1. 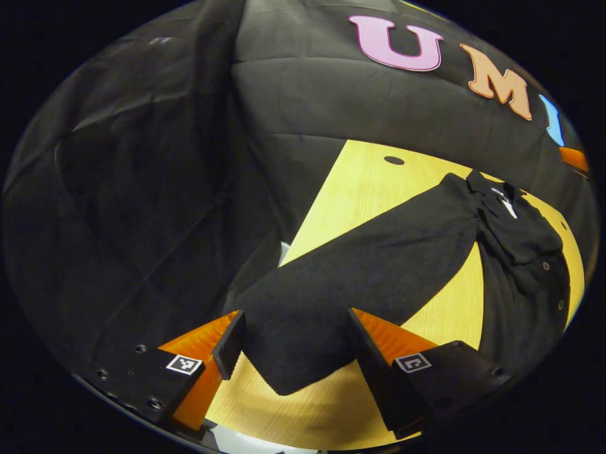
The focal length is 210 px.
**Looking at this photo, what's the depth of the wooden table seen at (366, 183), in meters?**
0.36

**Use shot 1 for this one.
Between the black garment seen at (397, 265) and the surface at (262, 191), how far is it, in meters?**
0.71

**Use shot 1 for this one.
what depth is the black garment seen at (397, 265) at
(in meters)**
0.19

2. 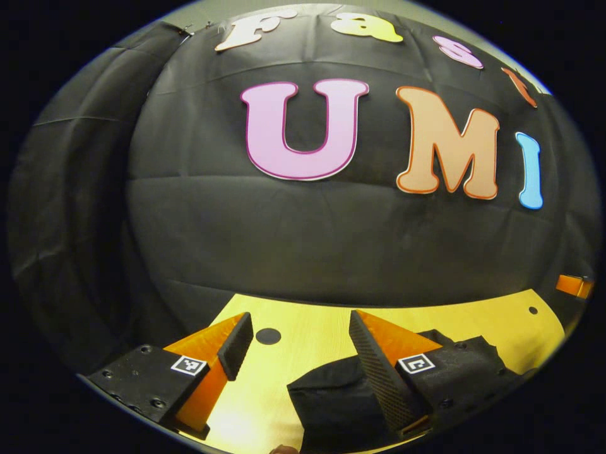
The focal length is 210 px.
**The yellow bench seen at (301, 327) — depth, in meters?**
0.38

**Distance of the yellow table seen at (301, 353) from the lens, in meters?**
0.30

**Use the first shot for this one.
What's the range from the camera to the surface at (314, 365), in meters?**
0.12

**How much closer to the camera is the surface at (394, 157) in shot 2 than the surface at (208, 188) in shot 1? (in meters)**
0.18

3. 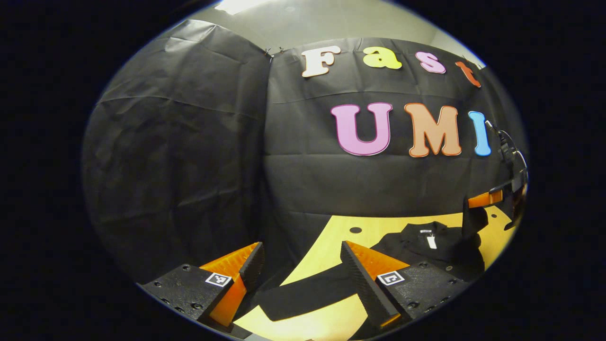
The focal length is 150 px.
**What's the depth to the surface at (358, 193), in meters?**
0.70

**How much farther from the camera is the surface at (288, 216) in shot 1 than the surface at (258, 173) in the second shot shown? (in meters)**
0.50

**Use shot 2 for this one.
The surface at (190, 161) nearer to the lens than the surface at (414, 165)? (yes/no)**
no

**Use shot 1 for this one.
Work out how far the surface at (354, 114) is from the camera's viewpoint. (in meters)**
0.53

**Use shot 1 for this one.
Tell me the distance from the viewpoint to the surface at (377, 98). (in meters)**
0.46

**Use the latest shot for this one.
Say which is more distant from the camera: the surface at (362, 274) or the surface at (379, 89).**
surface at (379, 89)

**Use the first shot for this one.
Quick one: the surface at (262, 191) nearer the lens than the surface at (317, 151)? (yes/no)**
no

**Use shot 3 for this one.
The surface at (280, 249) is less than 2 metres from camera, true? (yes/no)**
yes

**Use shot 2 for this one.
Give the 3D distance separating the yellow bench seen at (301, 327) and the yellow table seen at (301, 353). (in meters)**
0.08

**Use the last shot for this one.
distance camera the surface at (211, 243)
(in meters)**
0.47

